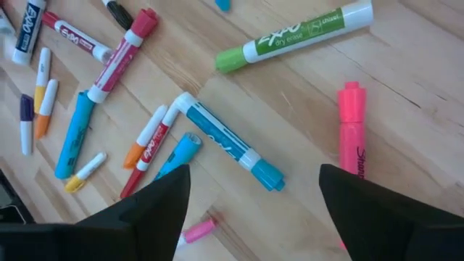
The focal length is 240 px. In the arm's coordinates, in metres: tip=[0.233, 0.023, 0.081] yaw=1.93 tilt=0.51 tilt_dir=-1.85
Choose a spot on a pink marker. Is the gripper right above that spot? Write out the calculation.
Pink marker: at (351, 130)
Spot straight below the gripper: (292, 147)
Offset right in the image ≈ 0.043 m
Offset up in the image ≈ 0.015 m
Image right, in the arm's axes = (cos(yaw), sin(yaw)) = (cos(1.93), sin(1.93)) = (-0.352, 0.936)
Image up, in the arm's axes = (-sin(yaw), cos(yaw)) = (-0.936, -0.352)
Move = offset right × image right + offset up × image up = 0.043 × (-0.352, 0.936) + 0.015 × (-0.936, -0.352) = (-0.029, 0.035) m
Target = tip + move = (0.233, 0.023) + (-0.029, 0.035) = (0.204, 0.058) m
Distance to move = √((-0.029)² + 0.035²) = 0.045 m
Lined up (within 0.02 m)? 0.045 ≥ 0.02, so no
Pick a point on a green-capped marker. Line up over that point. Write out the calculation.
Green-capped marker: at (297, 36)
Spot straight below the gripper: (292, 147)
Offset right in the image ≈ 0.006 m
Offset up in the image ≈ 0.084 m
Image right, in the arm's axes = (cos(yaw), sin(yaw)) = (cos(1.93), sin(1.93)) = (-0.352, 0.936)
Image up, in the arm's axes = (-sin(yaw), cos(yaw)) = (-0.936, -0.352)
Move = offset right × image right + offset up × image up = 0.006 × (-0.352, 0.936) + 0.084 × (-0.936, -0.352) = (-0.081, -0.024) m
Target = tip + move = (0.233, 0.023) + (-0.081, -0.024) = (0.152, -0.001) m
Distance to move = √((-0.081)² + (-0.024)²) = 0.084 m
Already lined up (within 0.02 m)? 0.084 ≥ 0.02, so no
